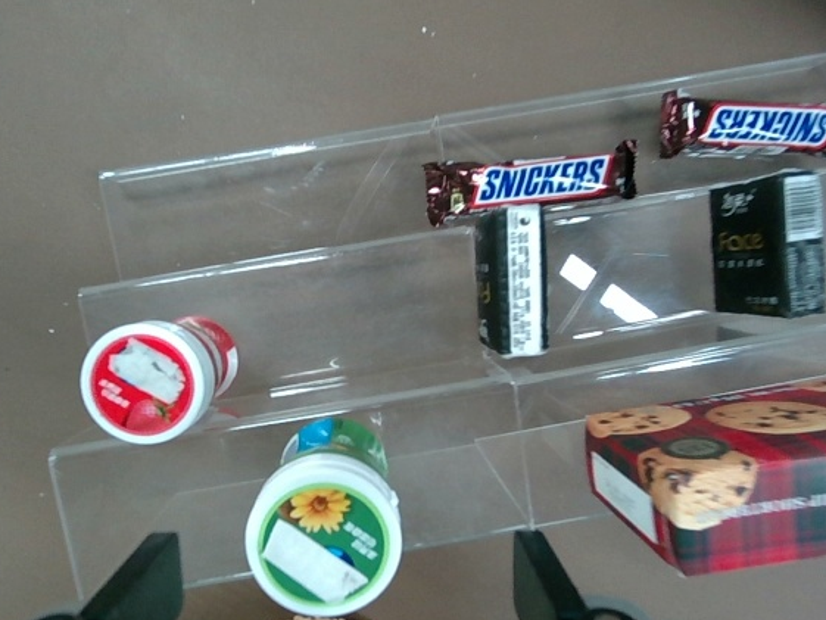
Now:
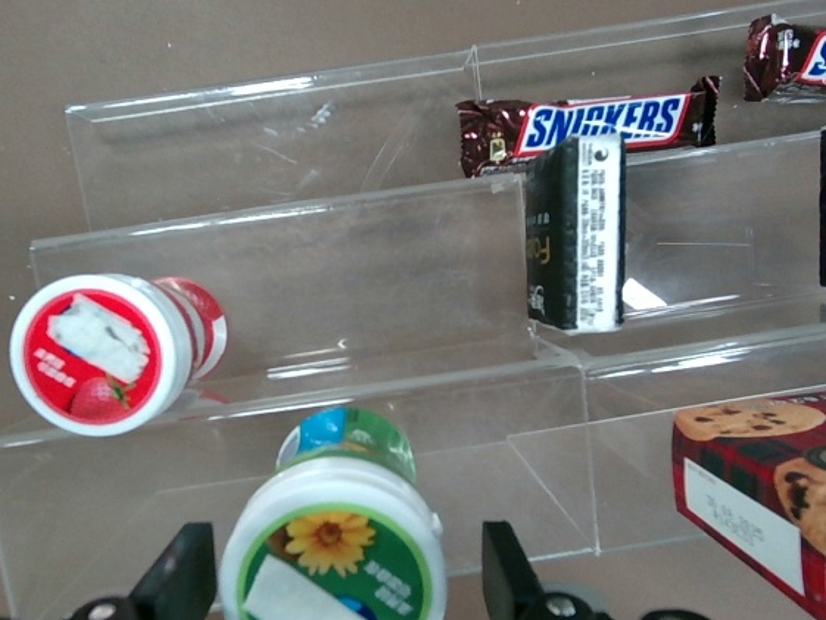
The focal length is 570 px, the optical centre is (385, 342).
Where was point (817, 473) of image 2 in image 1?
[662, 457]
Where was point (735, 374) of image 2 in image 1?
[640, 386]
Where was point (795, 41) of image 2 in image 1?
[696, 112]
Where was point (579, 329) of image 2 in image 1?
[513, 353]
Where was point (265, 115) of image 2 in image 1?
[264, 176]
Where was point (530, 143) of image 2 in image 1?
[483, 197]
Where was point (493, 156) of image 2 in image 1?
[454, 208]
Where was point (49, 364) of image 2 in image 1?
[110, 391]
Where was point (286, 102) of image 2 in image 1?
[281, 165]
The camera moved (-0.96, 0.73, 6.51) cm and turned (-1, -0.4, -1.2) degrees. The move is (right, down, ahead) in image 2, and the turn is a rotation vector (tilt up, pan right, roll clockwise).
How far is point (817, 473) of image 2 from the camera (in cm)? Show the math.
Same point in image 1: (662, 457)
Lens distortion: small
Without the rotation = (662, 457) rotated by (1, 0.4, 1.2) degrees = (664, 453)
Disparity in x = 664 - 817 = -153 px
Pixels from centre = 664 - 385 = 279 px
Depth = (focal length · move right - pixels from centre · move ahead) / disparity = (570 · (-0.96) - 279 · 6.51) / (-153) = (-547.2 - 1816.29) / (-153) = -2363.49 / (-153) = 15.4 cm
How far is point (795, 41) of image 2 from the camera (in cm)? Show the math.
Same point in image 1: (696, 112)
Lens distortion: small
Without the rotation = (696, 112) rotated by (1, 0.4, 1.2) degrees = (708, 106)
Disparity in x = 708 - 795 = -87 px
Pixels from centre = 708 - 385 = 323 px
Depth = (focal length · move right - pixels from centre · move ahead) / disparity = (570 · (-0.96) - 323 · 6.51) / (-87) = (-547.2 - 2102.73) / (-87) = -2649.93 / (-87) = 30.5 cm
